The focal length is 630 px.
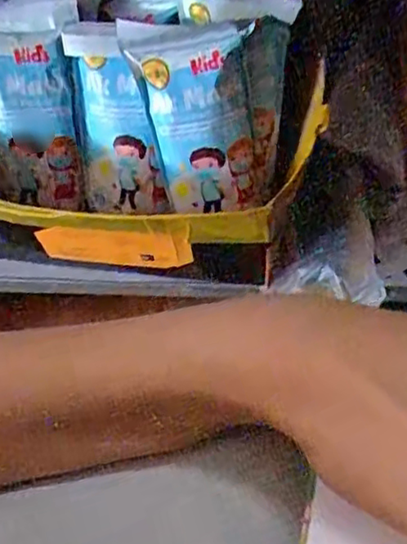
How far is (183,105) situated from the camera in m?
0.52

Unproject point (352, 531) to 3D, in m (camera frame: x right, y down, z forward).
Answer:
(0.040, 0.070, 0.167)

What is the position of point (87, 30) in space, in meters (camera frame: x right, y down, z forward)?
(-0.096, -0.197, 0.521)

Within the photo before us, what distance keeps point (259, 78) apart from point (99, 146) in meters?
0.16

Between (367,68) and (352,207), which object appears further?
(352,207)

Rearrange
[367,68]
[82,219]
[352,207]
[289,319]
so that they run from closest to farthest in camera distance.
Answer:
[289,319] < [82,219] < [367,68] < [352,207]

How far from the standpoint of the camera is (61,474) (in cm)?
22.6

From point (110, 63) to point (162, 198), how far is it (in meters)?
0.12

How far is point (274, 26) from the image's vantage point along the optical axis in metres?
0.51

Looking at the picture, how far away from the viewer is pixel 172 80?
50.5cm

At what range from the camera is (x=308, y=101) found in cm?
55.4

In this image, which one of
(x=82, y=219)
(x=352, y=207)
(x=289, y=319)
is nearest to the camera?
(x=289, y=319)

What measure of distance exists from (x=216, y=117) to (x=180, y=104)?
3.2cm

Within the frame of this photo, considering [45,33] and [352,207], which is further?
[352,207]

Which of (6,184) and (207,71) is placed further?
(6,184)

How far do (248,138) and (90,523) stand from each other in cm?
39.4

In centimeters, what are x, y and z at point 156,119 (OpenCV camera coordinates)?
(-3.9, -12.5, 52.5)

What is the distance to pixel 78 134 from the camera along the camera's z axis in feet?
1.87

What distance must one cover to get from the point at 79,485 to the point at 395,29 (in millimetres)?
482

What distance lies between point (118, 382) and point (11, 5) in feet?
1.40

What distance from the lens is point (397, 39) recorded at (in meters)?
0.55

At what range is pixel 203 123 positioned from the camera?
1.718 ft

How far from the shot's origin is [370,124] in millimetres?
574
